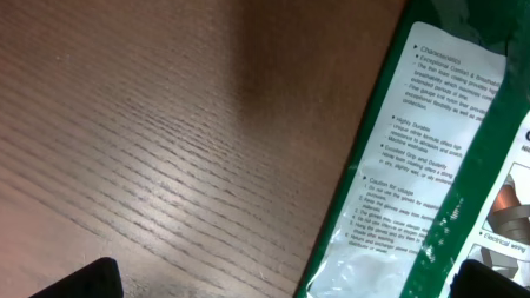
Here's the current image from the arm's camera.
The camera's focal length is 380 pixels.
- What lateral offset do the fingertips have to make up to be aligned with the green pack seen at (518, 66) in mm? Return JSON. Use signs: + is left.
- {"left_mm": -117}
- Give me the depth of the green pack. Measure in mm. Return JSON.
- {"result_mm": 188}
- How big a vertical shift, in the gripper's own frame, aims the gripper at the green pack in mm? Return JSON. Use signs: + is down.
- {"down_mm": -24}
